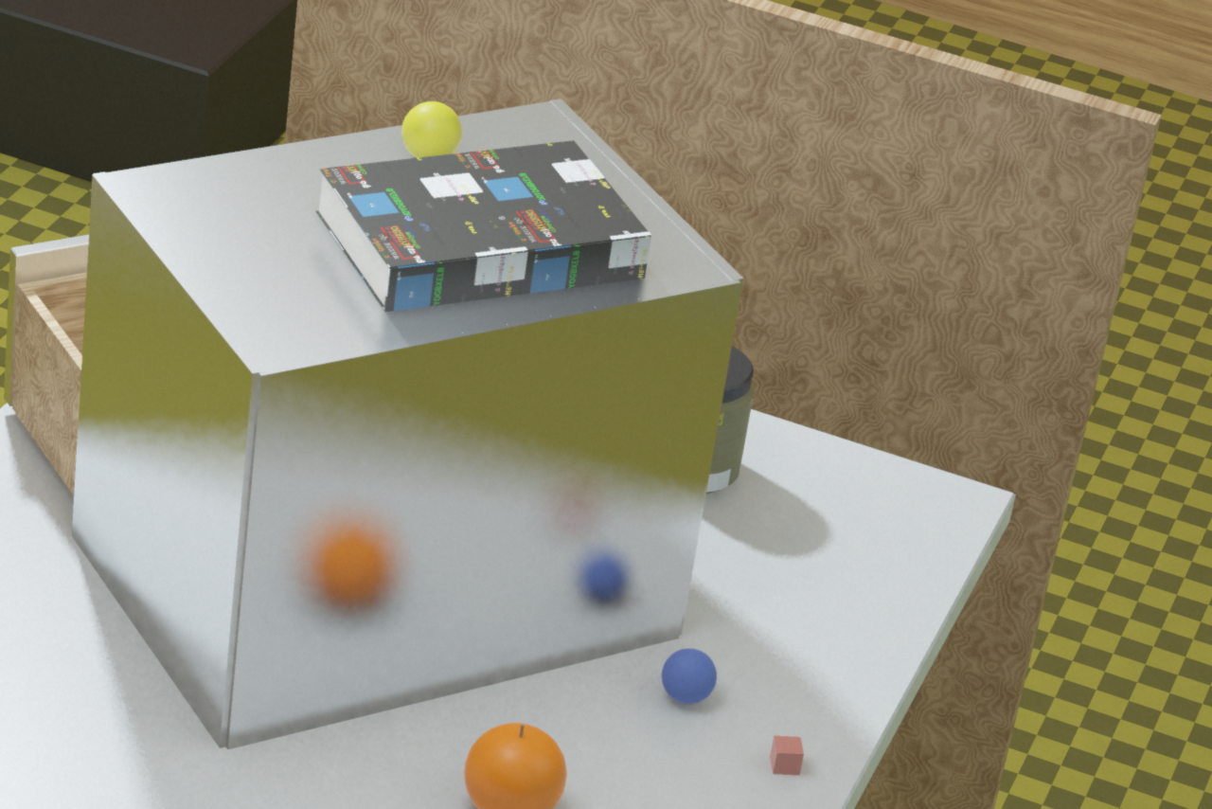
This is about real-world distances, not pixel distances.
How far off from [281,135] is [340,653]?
2.618 meters

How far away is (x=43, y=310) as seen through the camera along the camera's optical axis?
8.874 ft

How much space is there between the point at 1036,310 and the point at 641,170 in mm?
361

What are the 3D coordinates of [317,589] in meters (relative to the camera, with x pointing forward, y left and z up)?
(2.458, 0.195, -0.125)

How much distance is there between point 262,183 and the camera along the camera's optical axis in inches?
99.64

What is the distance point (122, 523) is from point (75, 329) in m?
0.243

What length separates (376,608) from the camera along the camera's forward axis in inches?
98.27

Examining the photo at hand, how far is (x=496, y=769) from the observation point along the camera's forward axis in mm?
2434

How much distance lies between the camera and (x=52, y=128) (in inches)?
191.17

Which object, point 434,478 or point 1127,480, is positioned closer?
point 434,478

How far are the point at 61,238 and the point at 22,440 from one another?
2012mm

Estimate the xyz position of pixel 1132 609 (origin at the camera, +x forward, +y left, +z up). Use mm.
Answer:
(4360, -633, -246)

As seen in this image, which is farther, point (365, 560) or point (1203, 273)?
point (1203, 273)

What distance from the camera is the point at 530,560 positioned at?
2547 mm

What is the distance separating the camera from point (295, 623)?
2.465m

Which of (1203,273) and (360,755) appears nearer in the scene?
(360,755)

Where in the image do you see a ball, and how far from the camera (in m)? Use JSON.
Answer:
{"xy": [432, 130], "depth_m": 2.556}

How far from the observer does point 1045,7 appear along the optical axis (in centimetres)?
552.6

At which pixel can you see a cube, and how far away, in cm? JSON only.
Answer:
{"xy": [786, 755], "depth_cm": 254.3}
